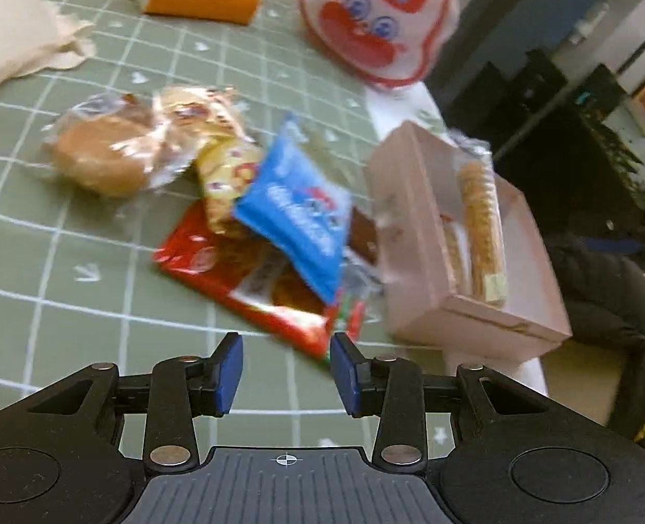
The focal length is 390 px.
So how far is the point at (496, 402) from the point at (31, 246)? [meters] roughly 0.229 meters
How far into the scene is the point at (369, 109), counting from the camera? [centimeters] That's 47.4 centimeters.
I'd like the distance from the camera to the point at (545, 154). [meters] About 1.928 meters from the camera.
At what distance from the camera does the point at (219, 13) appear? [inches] About 15.6 inches from the camera.
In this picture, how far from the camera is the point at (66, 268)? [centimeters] Maybe 18.4 centimeters.
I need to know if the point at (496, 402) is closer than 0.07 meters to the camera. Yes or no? No.
